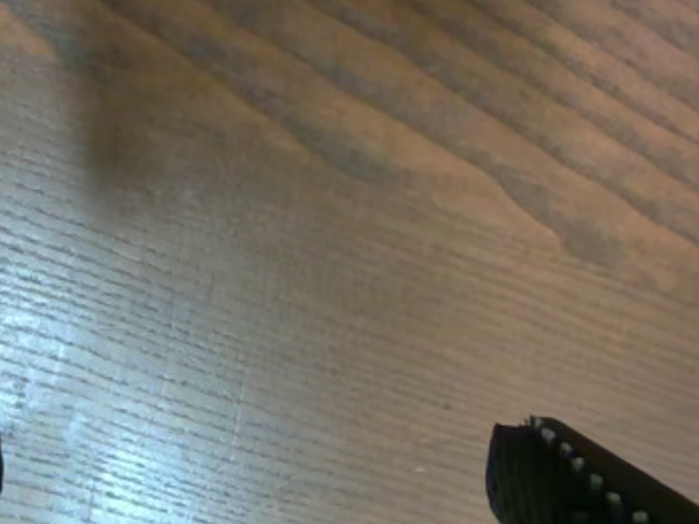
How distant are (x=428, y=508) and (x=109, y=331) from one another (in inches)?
4.83

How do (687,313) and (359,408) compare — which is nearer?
(359,408)

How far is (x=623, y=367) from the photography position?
23.7 cm

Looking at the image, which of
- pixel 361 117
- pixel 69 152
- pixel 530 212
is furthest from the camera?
pixel 530 212

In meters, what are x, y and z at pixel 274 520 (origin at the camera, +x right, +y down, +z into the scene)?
(-0.025, 0.083, 0.214)

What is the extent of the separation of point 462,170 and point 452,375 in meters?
0.066

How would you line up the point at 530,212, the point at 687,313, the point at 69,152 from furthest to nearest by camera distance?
the point at 687,313
the point at 530,212
the point at 69,152

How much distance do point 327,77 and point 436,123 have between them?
0.116 feet

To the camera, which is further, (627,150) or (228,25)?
(627,150)

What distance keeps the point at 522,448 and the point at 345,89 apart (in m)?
0.116

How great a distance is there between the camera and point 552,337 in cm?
22.6

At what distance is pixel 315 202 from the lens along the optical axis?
190 mm

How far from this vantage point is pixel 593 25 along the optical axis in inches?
7.94

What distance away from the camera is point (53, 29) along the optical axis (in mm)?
157

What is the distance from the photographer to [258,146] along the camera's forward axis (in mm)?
181

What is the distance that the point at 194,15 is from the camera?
16.7cm

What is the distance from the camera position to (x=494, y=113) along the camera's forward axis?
0.200 metres

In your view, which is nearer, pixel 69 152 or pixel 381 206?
pixel 69 152

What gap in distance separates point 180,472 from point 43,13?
13.9 centimetres

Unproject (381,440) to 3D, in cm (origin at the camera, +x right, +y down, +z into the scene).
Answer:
(0.9, 5.7, 21.8)

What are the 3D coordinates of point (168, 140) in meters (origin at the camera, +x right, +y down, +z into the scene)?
(-0.050, -0.033, 0.173)

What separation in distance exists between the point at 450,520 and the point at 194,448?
0.304 feet

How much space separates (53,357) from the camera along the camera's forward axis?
17.9 cm
